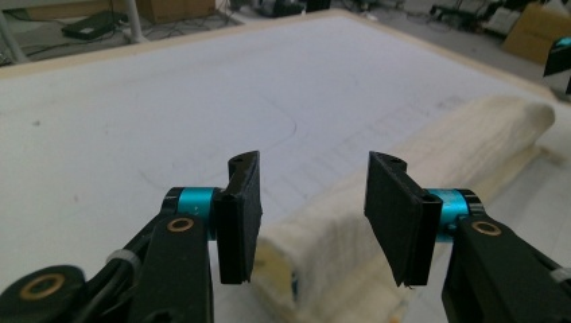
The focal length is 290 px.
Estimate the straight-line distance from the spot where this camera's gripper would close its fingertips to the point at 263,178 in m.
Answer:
0.116

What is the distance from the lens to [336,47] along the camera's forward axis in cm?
44.4

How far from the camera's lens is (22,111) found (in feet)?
0.831

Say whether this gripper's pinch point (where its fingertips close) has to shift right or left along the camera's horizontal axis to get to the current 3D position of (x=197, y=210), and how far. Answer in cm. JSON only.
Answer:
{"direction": "left", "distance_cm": 3.3}

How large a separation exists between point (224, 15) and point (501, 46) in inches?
97.31

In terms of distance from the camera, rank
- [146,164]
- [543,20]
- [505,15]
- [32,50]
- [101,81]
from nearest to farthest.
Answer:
[146,164]
[101,81]
[32,50]
[543,20]
[505,15]

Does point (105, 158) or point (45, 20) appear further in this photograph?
point (45, 20)

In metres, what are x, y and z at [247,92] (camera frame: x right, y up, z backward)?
(-0.042, 0.075, -0.318)

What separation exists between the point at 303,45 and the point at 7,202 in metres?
0.379

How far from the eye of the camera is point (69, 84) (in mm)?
292

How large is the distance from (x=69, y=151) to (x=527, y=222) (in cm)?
35.8

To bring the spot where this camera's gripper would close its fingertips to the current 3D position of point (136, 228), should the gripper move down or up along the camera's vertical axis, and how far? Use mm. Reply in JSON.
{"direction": "down", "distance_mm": 34}

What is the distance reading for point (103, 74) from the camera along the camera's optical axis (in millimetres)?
312

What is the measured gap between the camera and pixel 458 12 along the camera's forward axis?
2.973 metres

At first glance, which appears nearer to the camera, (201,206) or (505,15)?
(201,206)

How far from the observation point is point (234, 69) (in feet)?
1.163

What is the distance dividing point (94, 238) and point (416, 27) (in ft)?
10.530

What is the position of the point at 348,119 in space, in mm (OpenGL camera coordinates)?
(64, 44, -302)

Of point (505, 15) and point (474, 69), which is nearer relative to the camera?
point (474, 69)

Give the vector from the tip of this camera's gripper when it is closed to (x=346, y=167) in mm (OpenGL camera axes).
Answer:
(42, 2, -134)

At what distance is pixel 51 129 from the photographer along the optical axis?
0.788 feet

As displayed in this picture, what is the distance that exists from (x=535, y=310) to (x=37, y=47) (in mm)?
2252

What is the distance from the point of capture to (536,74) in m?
2.235

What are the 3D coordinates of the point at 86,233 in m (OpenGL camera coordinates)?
(-0.121, -0.044, -0.176)

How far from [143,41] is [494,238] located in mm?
2062

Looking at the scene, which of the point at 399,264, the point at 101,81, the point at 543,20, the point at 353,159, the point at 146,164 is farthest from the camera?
the point at 543,20

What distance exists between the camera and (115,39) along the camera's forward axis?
1838 mm
